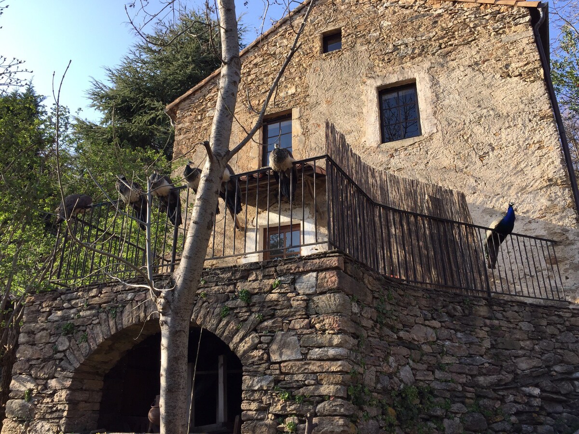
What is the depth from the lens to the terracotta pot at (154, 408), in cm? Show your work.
Edges: (156, 395), (156, 425)
Real size across the view ≈ 34.4 cm
Size in pixels = 425 - 395 = 30 px
Focal length ≈ 480 px
Distance = focal length * real size / size in pixels = 480 * 34.4 / 30 = 550.4 cm
